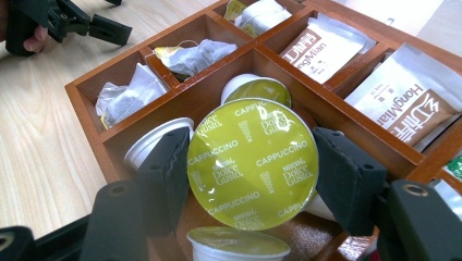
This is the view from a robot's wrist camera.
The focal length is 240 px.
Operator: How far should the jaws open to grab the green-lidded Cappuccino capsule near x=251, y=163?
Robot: Approximately 4.8 cm.
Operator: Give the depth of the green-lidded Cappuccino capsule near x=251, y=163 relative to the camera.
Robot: 8.7 cm from the camera.
